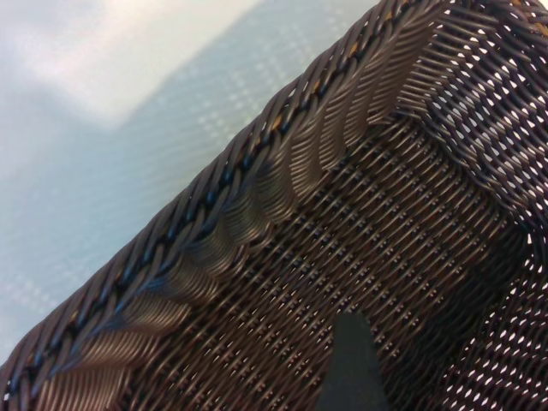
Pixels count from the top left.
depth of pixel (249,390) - 24 cm
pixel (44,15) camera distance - 24 cm
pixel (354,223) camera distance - 27 cm
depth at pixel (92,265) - 23 cm
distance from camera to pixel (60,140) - 24 cm
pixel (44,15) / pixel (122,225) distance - 12 cm
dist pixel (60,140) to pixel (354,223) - 17 cm
